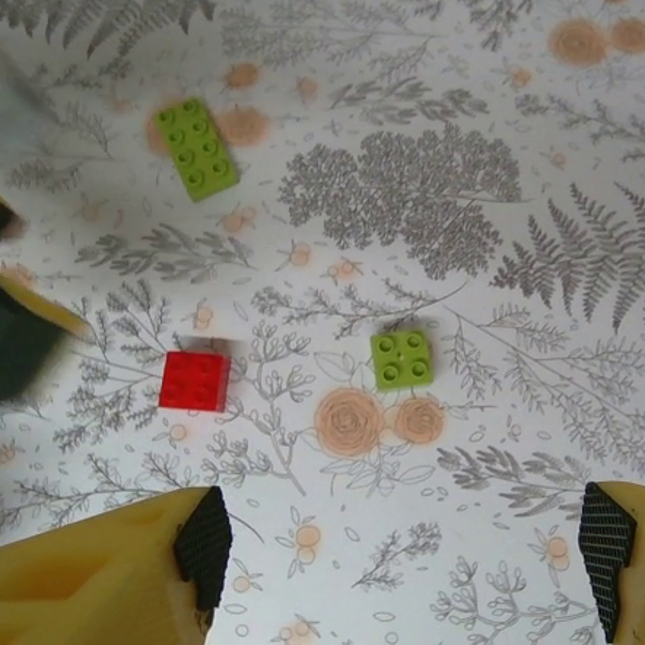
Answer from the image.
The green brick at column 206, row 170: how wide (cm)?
3.1 cm

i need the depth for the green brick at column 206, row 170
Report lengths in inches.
14.0 in

